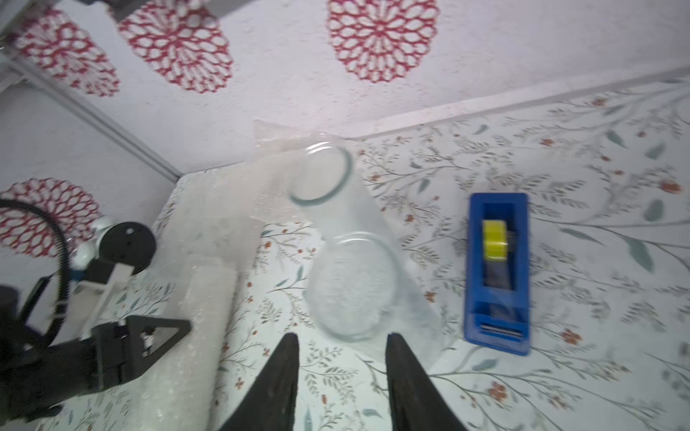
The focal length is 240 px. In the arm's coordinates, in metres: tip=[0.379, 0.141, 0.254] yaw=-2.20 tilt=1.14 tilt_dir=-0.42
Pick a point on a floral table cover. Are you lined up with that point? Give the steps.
Floral table cover: pixel (595, 153)
Where the gripper would land if it went straight down: (427, 383)
Offset right in the image ≈ 0.263 m
Offset up in the image ≈ 0.236 m
Image right, in the arm's axes = (cos(yaw), sin(yaw)) = (cos(-2.20), sin(-2.20)) = (-0.589, -0.808)
Image up, in the arm's axes = (-sin(yaw), cos(yaw)) = (0.808, -0.589)
Move = offset right · image right + offset up · image up = 0.263 · (-0.589, -0.808) + 0.236 · (0.808, -0.589) = (0.036, -0.352) m
Target = tip + move = (0.379, 0.141) + (0.036, -0.352) = (0.415, -0.211) m
Length of the move = √(0.036² + (-0.352)²) = 0.354 m
Lined up (within 0.02 m)? 0.354 ≥ 0.02, so no
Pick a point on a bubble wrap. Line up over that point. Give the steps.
Bubble wrap: pixel (175, 385)
Where the gripper would land if it went straight down: (427, 383)
Offset right in the image ≈ -0.310 m
Offset up in the image ≈ -0.003 m
Image right, in the arm's axes = (cos(yaw), sin(yaw)) = (cos(-2.20), sin(-2.20)) = (-0.589, -0.808)
Image up, in the arm's axes = (-sin(yaw), cos(yaw)) = (0.808, -0.589)
Move = offset right · image right + offset up · image up = -0.310 · (-0.589, -0.808) + (-0.003) · (0.808, -0.589) = (0.180, 0.252) m
Target = tip + move = (0.379, 0.141) + (0.180, 0.252) = (0.559, 0.393) m
Length of the move = √(0.180² + 0.252²) = 0.310 m
Lined up before moving (within 0.02 m)? 0.310 ≥ 0.02, so no
